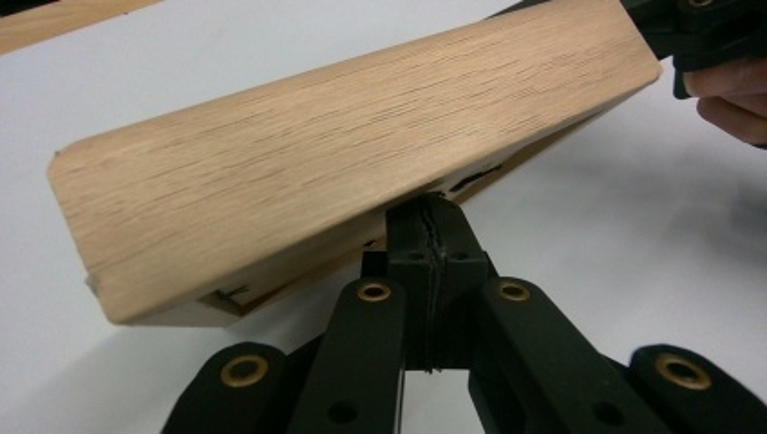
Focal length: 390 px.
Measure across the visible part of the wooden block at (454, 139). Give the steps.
Physical span ≈ 15.1 cm
Edge pixels: (82, 253), (656, 78)
Apparent span = √((656 - 82)² + (253 - 78)²) = 600 px
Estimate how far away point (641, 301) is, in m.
0.182
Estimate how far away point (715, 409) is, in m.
0.050
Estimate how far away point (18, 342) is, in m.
0.155
